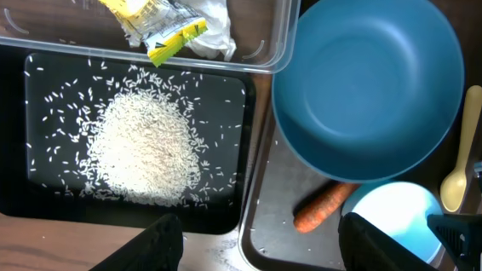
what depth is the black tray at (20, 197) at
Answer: around 32.0 centimetres
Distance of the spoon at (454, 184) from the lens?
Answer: around 34.7 centimetres
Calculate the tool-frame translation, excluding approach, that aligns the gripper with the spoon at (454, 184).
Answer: right 24.8 centimetres; down 14.3 centimetres
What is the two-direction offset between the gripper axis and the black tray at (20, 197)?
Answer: left 27.7 centimetres; down 13.9 centimetres
